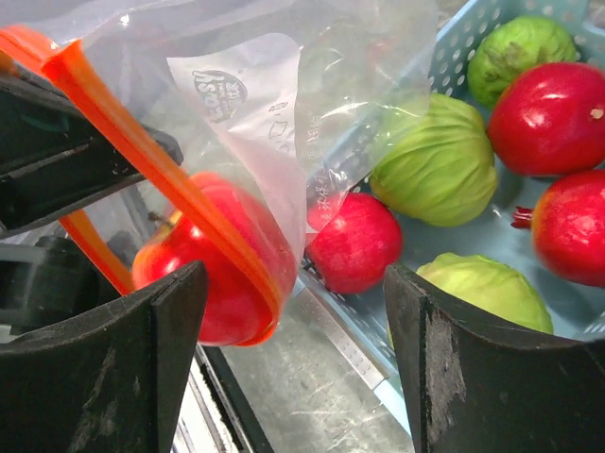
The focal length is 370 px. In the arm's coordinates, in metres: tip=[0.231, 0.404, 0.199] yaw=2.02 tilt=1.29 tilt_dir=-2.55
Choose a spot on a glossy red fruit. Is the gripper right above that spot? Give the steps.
Glossy red fruit: pixel (352, 252)
Going straight down, the gripper lands at: (403, 319)
Offset right in the picture ≈ -0.018 m
Offset up in the picture ≈ 0.040 m
Picture right, in the arm's axes = (cos(yaw), sin(yaw)) = (cos(2.02), sin(2.02)) = (-0.434, 0.901)
Picture up, in the arm's axes = (-sin(yaw), cos(yaw)) = (-0.901, -0.434)
Move = offset right × picture right + offset up × picture up = -0.018 × (-0.434, 0.901) + 0.040 × (-0.901, -0.434) = (-0.028, -0.034) m
New position = tip + move = (0.231, 0.404) + (-0.028, -0.034) = (0.203, 0.370) m
Length of the move = √((-0.028)² + (-0.034)²) = 0.044 m
Lined up (within 0.02 m)? 0.044 ≥ 0.02, so no
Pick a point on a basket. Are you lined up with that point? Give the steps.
Basket: pixel (577, 306)
Going straight down, the gripper lands at: (403, 319)
Offset right in the picture ≈ 0.121 m
Offset up in the picture ≈ 0.003 m
Picture right, in the arm's axes = (cos(yaw), sin(yaw)) = (cos(2.02), sin(2.02)) = (-0.434, 0.901)
Picture up, in the arm's axes = (-sin(yaw), cos(yaw)) = (-0.901, -0.434)
Move = offset right × picture right + offset up × picture up = 0.121 × (-0.434, 0.901) + 0.003 × (-0.901, -0.434) = (-0.055, 0.108) m
New position = tip + move = (0.231, 0.404) + (-0.055, 0.108) = (0.176, 0.512) m
Length of the move = √((-0.055)² + 0.108²) = 0.121 m
Lined up (within 0.02 m)? 0.121 ≥ 0.02, so no
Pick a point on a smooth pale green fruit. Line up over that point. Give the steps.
Smooth pale green fruit: pixel (527, 41)
Going straight down, the gripper lands at: (403, 319)
Offset right in the picture ≈ 0.120 m
Offset up in the picture ≈ 0.175 m
Picture right, in the arm's axes = (cos(yaw), sin(yaw)) = (cos(2.02), sin(2.02)) = (-0.434, 0.901)
Picture up, in the arm's axes = (-sin(yaw), cos(yaw)) = (-0.901, -0.434)
Move = offset right × picture right + offset up × picture up = 0.120 × (-0.434, 0.901) + 0.175 × (-0.901, -0.434) = (-0.210, 0.032) m
New position = tip + move = (0.231, 0.404) + (-0.210, 0.032) = (0.021, 0.436) m
Length of the move = √((-0.210)² + 0.032²) = 0.212 m
Lined up before moving (within 0.02 m)? 0.212 ≥ 0.02, so no
